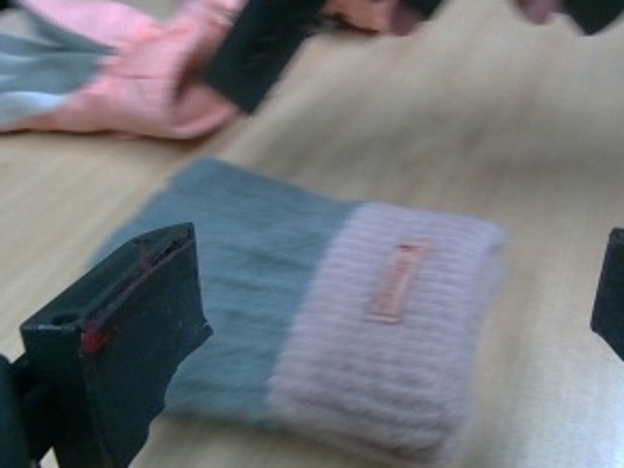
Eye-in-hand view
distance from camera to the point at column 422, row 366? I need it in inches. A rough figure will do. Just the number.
5
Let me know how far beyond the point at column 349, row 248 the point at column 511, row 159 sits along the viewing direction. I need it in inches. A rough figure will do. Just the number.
2
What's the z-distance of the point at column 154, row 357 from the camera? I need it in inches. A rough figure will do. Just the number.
3
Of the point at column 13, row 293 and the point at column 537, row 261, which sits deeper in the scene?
point at column 13, row 293
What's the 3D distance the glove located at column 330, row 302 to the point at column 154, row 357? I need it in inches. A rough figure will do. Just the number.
3
